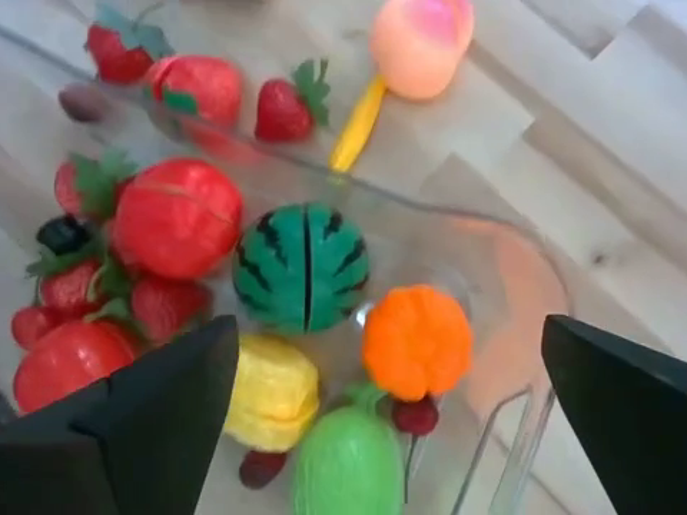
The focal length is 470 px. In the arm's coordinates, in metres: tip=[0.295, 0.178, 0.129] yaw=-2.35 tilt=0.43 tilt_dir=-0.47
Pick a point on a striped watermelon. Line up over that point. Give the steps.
Striped watermelon: at (299, 263)
Where the gripper would land: (415, 308)
Error right in the image: about -0.047 m
Error up in the image: about 0.019 m
Image right, in the arm's axes = (cos(yaw), sin(yaw)) = (cos(-2.35), sin(-2.35)) = (-0.703, -0.711)
Image up, in the arm's axes = (-sin(yaw), cos(yaw)) = (0.711, -0.703)
Move = error right * image right + error up * image up = -0.047 * (-0.703, -0.711) + 0.019 * (0.711, -0.703) = (0.047, 0.020) m
Target = tip + move = (0.295, 0.178) + (0.047, 0.020) = (0.342, 0.198) m
Distance to move = sqrt(0.047^2 + 0.020^2) = 0.051 m
Lined up to begin with (within 0.02 m)? 0.051 >= 0.02, so no
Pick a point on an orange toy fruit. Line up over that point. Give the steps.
Orange toy fruit: at (417, 338)
Where the gripper would land: (415, 308)
Error right in the image: about 0.001 m
Error up in the image: about -0.013 m
Image right, in the arm's axes = (cos(yaw), sin(yaw)) = (cos(-2.35), sin(-2.35)) = (-0.703, -0.711)
Image up, in the arm's axes = (-sin(yaw), cos(yaw)) = (0.711, -0.703)
Move = error right * image right + error up * image up = 0.001 * (-0.703, -0.711) + (-0.013) * (0.711, -0.703) = (-0.010, 0.008) m
Target = tip + move = (0.295, 0.178) + (-0.010, 0.008) = (0.285, 0.186) m
Distance to move = sqrt((-0.010)^2 + 0.008^2) = 0.013 m
Lined up to begin with (within 0.02 m)? 0.013 < 0.02, so yes
